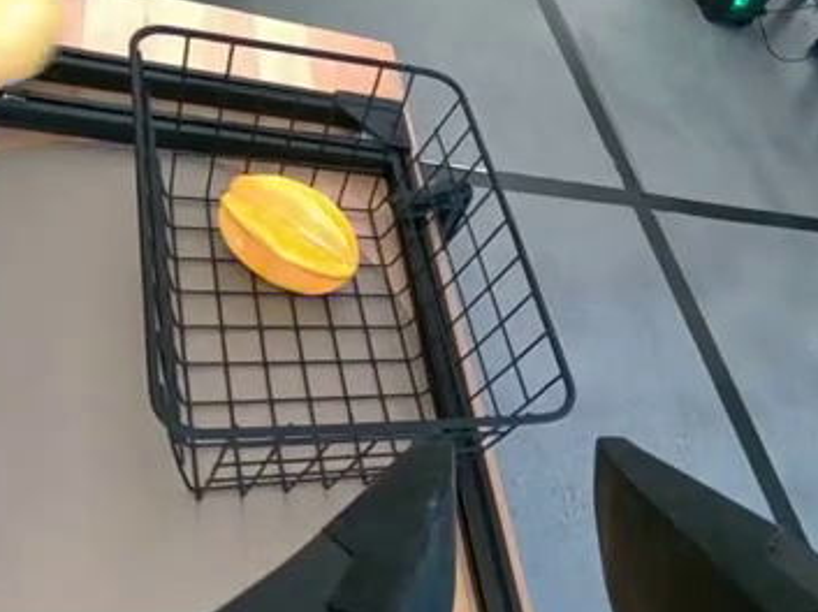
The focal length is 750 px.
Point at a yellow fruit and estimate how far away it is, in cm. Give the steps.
Position in the image: (283, 228)
Opposite edges: (221, 200), (356, 267)
Size in pixels = √((356 − 221)² + (267 − 200)²) = 151 px
Real size ≈ 10.1 cm
Distance from the camera = focal length × real size ÷ size in pixels = 750 × 10.1 ÷ 151 = 50.2 cm
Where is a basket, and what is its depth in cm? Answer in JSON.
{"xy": [304, 383], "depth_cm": 50.0}
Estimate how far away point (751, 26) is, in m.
3.385
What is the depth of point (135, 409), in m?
0.446
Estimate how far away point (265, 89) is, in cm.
62.1
